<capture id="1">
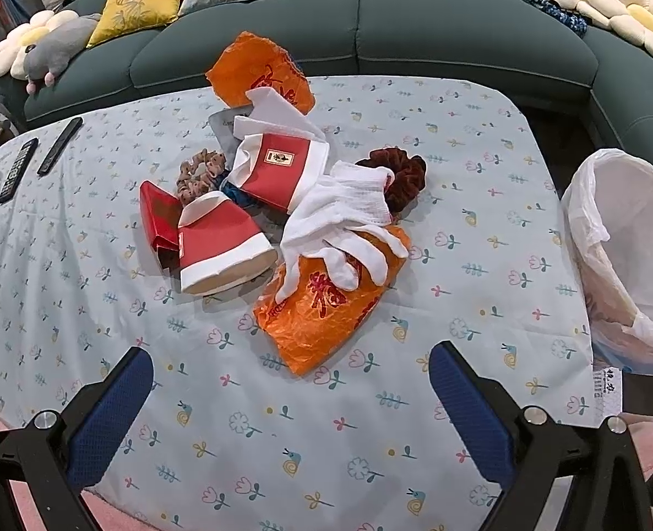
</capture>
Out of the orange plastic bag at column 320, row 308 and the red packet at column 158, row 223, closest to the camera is the orange plastic bag.
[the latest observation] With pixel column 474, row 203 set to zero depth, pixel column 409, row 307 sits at -44 mm.
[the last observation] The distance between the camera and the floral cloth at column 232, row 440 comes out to 232 mm.
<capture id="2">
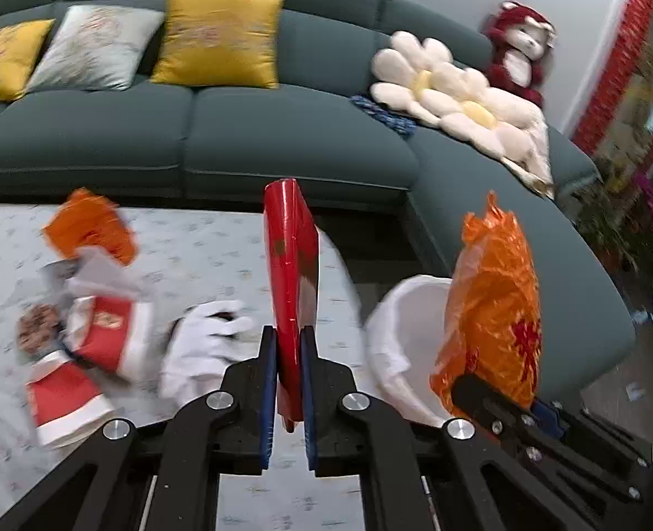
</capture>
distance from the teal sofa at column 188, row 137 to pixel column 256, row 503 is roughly 822 mm
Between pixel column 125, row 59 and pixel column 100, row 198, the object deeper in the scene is pixel column 125, row 59.
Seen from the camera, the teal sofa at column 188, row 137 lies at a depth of 785 mm.
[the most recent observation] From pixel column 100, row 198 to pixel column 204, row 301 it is 180 mm.
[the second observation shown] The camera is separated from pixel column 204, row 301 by 405 mm.
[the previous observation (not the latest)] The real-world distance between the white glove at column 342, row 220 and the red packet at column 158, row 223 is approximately 177 mm.
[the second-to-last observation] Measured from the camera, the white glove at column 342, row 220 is 266 mm away.
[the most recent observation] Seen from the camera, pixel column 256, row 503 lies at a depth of 264 mm.
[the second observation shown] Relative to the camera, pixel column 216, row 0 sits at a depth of 890 mm.
